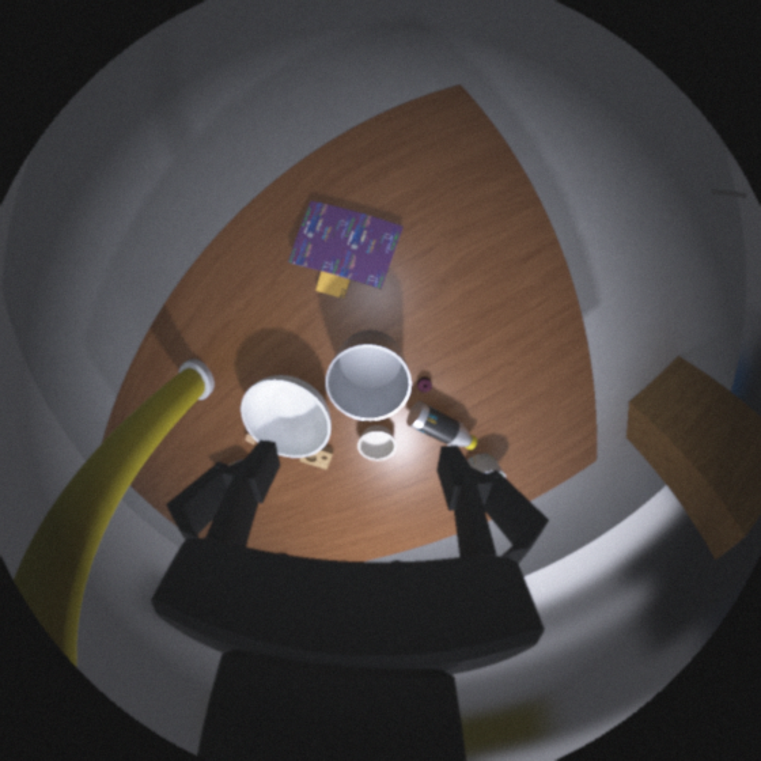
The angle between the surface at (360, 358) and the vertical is 90 degrees.
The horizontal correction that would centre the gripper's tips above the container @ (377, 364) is 2.8 inches.
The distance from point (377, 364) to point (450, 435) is 7.5 inches.
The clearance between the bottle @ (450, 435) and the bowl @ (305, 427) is 5.5 inches.
